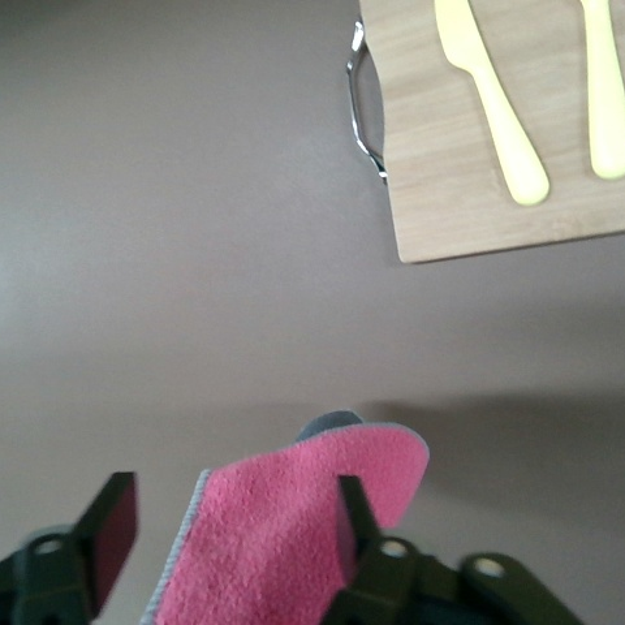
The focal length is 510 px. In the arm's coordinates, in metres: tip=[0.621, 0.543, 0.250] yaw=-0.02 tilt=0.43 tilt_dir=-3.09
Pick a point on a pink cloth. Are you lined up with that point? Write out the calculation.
Pink cloth: pixel (253, 559)
Where the gripper would land: (390, 348)
Gap right in the image ≈ 0.003 m
Gap up in the image ≈ -0.023 m
Image right, in the arm's axes = (cos(yaw), sin(yaw)) = (cos(-0.02), sin(-0.02)) = (1.000, -0.020)
Image up, in the arm's axes = (-sin(yaw), cos(yaw)) = (0.020, 1.000)
Move = gap right * image right + gap up * image up = 0.003 * (1.000, -0.020) + (-0.023) * (0.020, 1.000) = (0.003, -0.023) m
New position = tip + move = (0.621, 0.543) + (0.003, -0.023) = (0.624, 0.520) m
Distance to move = sqrt(0.003^2 + (-0.023)^2) = 0.023 m
Lined up (within 0.02 m)? 0.023 >= 0.02, so no
